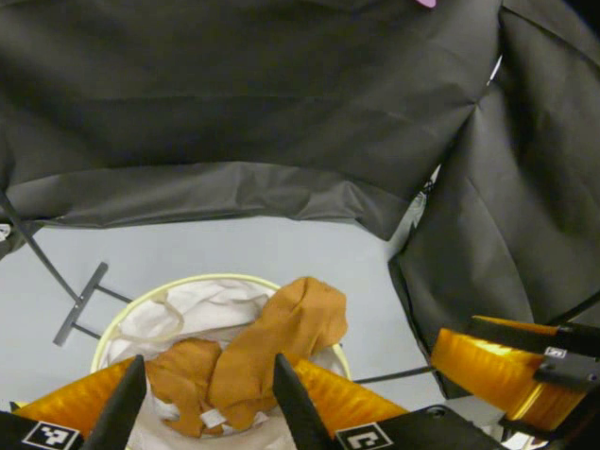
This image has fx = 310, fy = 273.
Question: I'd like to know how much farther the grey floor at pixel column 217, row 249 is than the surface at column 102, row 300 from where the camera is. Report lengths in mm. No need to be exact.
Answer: 223

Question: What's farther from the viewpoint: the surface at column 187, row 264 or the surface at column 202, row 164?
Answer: surface at column 187, row 264

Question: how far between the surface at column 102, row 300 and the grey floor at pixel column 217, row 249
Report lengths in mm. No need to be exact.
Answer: 428

